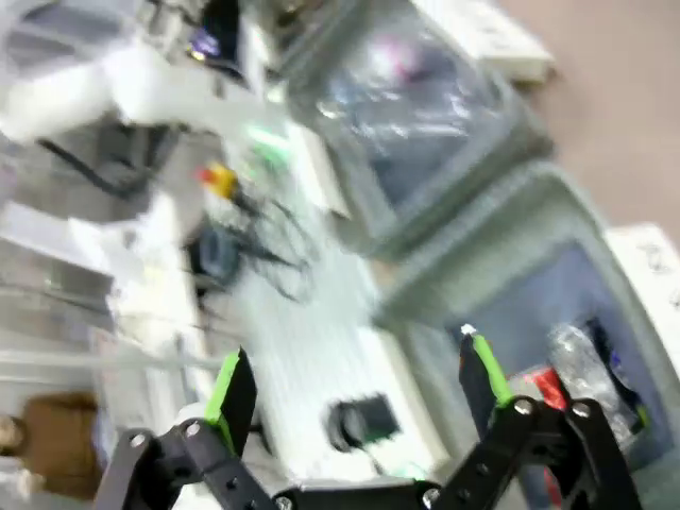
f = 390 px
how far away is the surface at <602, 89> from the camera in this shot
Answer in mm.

298

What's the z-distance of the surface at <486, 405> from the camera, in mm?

111

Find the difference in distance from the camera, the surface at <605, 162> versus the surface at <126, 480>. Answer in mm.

223

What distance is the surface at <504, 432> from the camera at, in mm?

83

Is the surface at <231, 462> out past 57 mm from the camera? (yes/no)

yes

